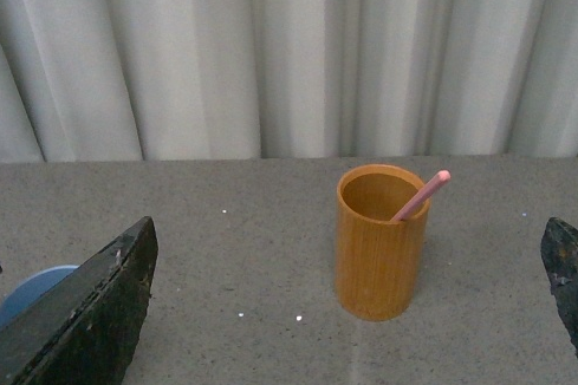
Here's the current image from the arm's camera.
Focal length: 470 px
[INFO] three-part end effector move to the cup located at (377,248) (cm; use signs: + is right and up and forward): 6, -22, 22
